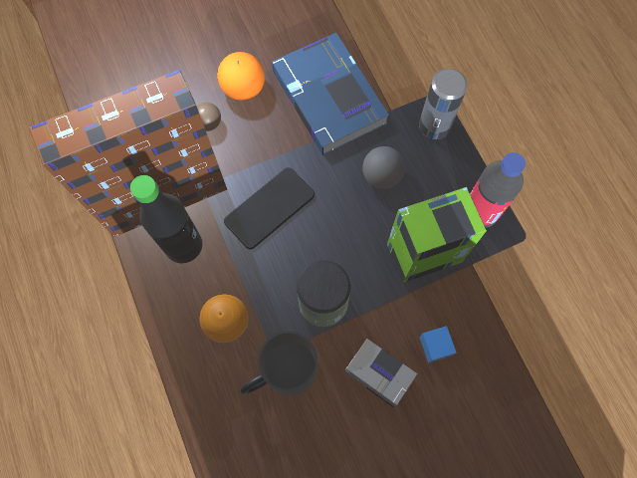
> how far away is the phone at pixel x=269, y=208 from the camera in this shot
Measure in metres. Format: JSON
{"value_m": 0.984}
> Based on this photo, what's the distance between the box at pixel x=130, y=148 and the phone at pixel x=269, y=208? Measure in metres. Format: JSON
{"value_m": 0.266}
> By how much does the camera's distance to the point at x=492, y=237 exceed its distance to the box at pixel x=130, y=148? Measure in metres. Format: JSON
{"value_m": 0.199}
